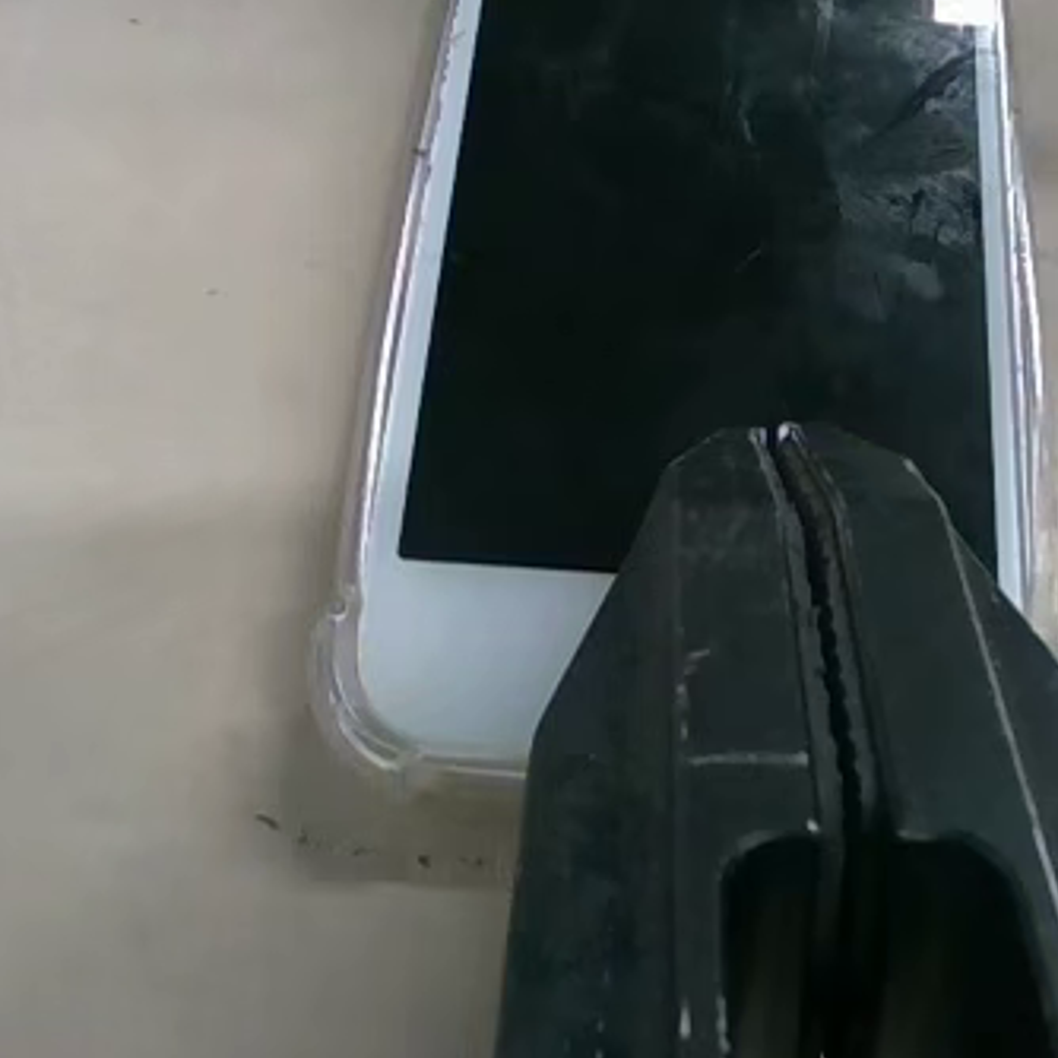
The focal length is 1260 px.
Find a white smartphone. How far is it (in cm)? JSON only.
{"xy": [717, 194], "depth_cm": 11.5}
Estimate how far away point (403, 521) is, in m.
0.106
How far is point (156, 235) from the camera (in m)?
0.124
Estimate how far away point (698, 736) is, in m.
0.062
